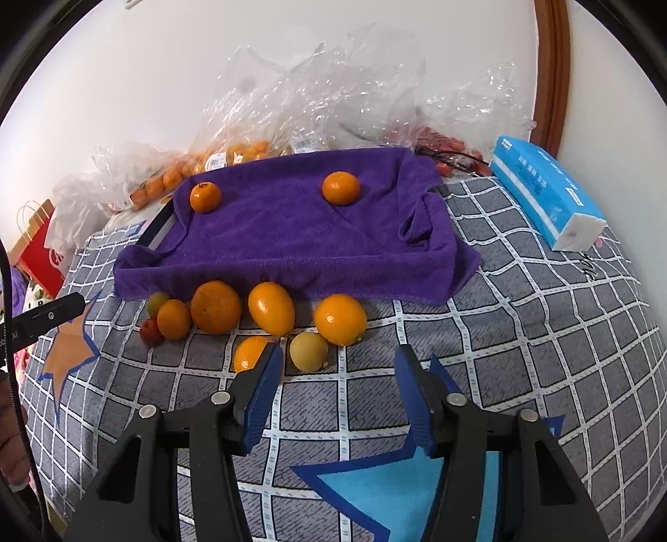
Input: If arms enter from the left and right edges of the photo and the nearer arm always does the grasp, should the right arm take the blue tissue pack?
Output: Yes.
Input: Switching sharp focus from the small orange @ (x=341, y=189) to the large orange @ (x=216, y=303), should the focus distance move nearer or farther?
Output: Nearer.
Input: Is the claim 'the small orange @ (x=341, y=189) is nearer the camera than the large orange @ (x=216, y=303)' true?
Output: No.
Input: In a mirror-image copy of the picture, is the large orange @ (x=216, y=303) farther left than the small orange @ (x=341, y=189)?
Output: No.
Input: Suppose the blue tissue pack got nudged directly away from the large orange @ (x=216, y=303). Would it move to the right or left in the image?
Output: Right.
